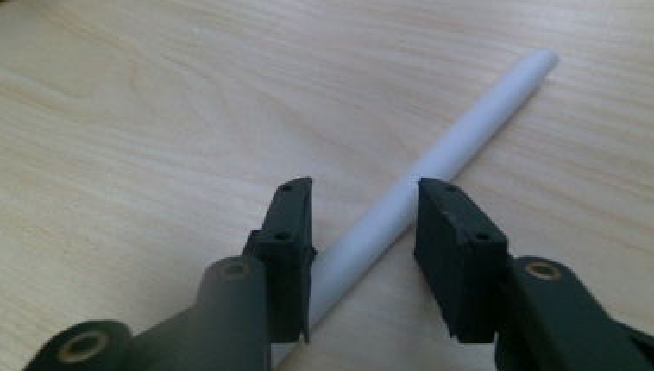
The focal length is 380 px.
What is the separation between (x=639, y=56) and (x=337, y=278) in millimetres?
152

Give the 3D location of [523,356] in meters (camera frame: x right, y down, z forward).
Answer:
(0.033, 0.029, 0.062)

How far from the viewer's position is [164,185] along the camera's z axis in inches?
5.03

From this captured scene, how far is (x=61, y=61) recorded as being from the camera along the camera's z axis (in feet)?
0.51

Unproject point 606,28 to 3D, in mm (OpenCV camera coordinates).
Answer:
(116, -65, 153)

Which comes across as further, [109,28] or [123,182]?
[109,28]

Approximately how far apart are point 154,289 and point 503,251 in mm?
96

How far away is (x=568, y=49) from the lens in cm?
14.9

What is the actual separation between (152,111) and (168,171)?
0.094 ft

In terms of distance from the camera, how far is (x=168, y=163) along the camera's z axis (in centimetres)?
13.2

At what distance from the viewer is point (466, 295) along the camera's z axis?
0.234 feet

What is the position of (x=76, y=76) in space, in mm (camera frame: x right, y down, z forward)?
(-101, -44, 151)

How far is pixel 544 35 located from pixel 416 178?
0.340ft

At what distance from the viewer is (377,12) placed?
0.16 meters

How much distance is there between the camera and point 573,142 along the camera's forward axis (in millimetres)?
129

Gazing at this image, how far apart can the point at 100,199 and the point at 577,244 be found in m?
0.15

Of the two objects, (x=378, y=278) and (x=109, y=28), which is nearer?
(x=378, y=278)

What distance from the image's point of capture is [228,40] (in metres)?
0.16

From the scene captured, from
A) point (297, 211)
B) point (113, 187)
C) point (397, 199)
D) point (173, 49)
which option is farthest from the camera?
point (173, 49)

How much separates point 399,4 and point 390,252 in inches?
4.43

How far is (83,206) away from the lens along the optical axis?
0.410 feet

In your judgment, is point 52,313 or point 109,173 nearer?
point 52,313

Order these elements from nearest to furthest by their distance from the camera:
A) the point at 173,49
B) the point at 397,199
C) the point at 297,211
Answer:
the point at 297,211 → the point at 397,199 → the point at 173,49
